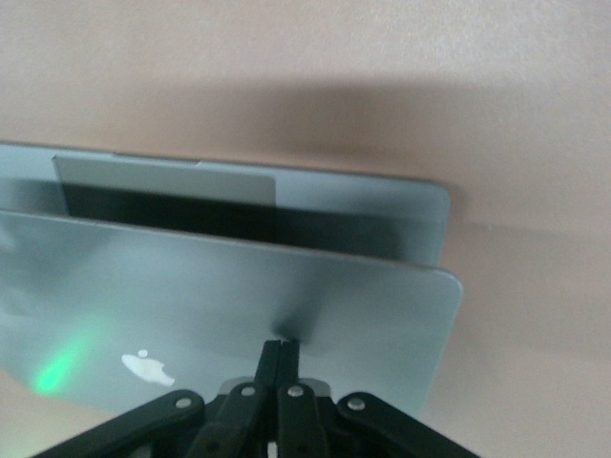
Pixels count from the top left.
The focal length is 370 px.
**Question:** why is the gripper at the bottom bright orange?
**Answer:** it isn't, it's black

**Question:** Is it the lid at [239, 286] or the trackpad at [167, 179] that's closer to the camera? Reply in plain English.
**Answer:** From the camera's viewpoint, the closer of the lid at [239, 286] and the trackpad at [167, 179] is the lid.

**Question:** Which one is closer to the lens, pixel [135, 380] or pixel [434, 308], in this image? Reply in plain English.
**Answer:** Comparing how far pixel [135, 380] and pixel [434, 308] are from the camera, the nearer is pixel [434, 308].

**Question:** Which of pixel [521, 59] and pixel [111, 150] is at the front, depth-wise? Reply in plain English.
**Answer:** Of pixel [521, 59] and pixel [111, 150], the lower depth value goes to pixel [521, 59].

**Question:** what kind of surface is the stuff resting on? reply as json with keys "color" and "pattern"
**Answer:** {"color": "beige", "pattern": "plain"}

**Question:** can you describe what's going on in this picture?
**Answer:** a silver laptop sits partly open on a plain pale surface, with its trackpad visible behind the edge of the lid. a black gripper reaches in from the bottom, close to the lid, and there's a green glow on the left side of it. the shot is a bit blurry.

